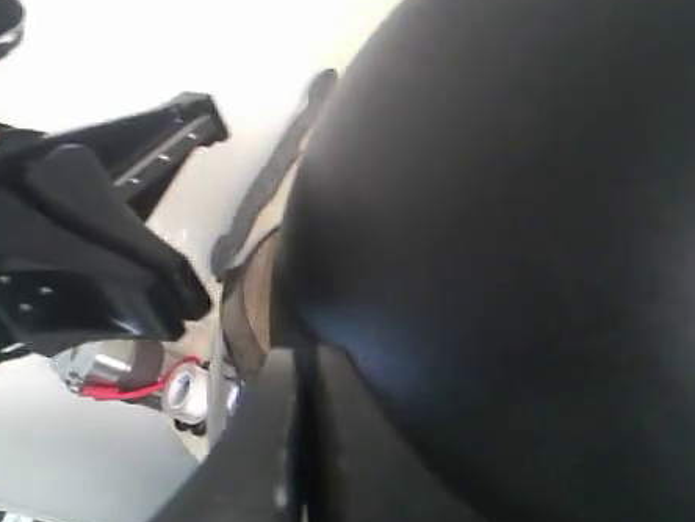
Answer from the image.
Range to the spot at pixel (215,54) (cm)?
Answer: 97.9 cm
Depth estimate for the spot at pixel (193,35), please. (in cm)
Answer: 95.6 cm
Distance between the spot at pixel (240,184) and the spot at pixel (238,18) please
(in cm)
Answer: 22.1 cm
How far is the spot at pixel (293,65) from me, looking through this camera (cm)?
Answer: 105.2 cm
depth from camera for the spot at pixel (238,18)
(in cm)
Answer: 98.9 cm
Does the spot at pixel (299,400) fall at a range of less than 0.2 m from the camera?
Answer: yes
